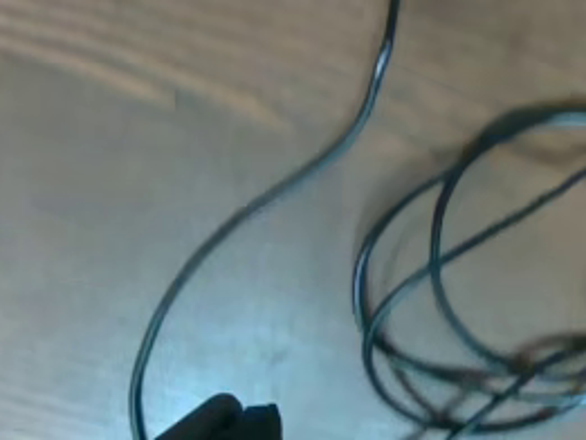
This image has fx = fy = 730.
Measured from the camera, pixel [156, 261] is 37.3 cm away.
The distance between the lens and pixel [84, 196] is 37.3 cm.
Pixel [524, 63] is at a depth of 35.3 cm.
